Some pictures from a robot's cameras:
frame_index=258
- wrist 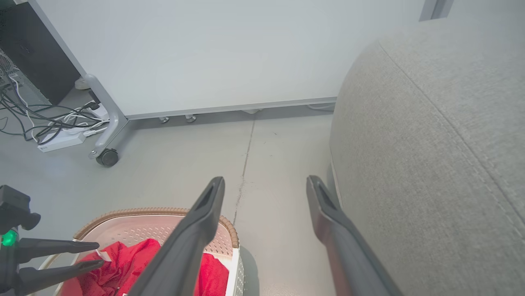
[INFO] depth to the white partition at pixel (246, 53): 56 centimetres
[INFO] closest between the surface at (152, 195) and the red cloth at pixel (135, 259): the red cloth at pixel (135, 259)
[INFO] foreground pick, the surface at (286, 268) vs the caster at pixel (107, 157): the surface at (286, 268)
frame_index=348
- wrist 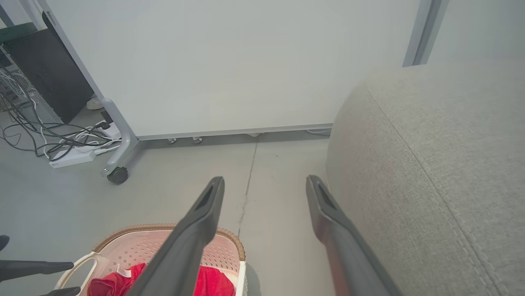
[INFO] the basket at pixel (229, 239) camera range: 36 centimetres
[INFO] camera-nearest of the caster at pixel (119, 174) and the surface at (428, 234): the surface at (428, 234)
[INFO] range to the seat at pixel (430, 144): 19 centimetres
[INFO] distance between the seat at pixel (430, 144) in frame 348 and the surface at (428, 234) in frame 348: 9 centimetres
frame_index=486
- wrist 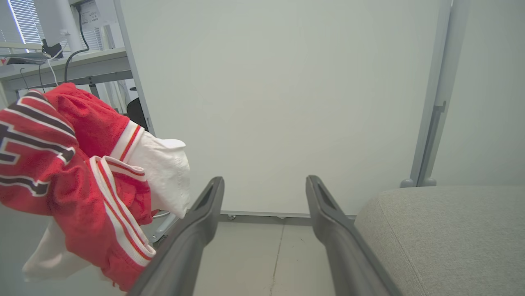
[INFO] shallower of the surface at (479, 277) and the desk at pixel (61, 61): the surface at (479, 277)
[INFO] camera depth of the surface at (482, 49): 52 centimetres
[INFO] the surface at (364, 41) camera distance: 57 centimetres
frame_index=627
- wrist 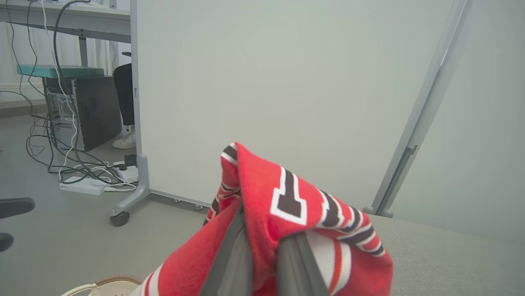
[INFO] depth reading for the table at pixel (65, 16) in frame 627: 79 centimetres
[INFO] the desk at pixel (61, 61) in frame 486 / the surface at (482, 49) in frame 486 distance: 150 centimetres
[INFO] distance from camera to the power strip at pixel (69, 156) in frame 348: 87 centimetres
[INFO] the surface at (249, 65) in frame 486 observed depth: 65 centimetres
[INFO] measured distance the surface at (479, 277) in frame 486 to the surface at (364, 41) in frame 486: 60 centimetres
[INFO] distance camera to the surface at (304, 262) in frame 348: 46 centimetres
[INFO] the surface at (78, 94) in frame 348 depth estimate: 135 centimetres
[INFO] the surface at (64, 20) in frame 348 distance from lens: 52 centimetres
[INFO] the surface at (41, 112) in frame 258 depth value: 107 centimetres
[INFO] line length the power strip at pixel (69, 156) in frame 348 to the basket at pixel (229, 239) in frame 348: 96 centimetres
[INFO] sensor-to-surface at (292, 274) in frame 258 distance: 40 centimetres
